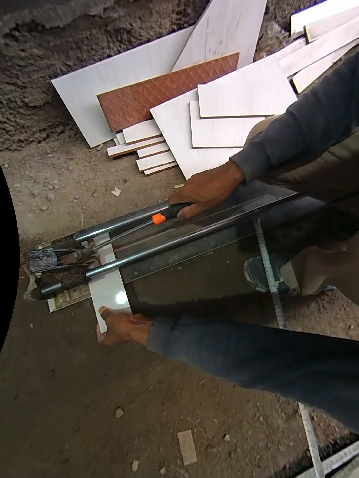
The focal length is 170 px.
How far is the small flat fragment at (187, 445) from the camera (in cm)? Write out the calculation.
Edges: (183, 431), (190, 464)
Actual span ≈ 8.9 cm
Span in the image = √((190 − 183)² + (464 − 431)²) = 34 px
Depth = focal length × actual span / span in the image = 170 × 8.9 / 34 = 44.5 cm
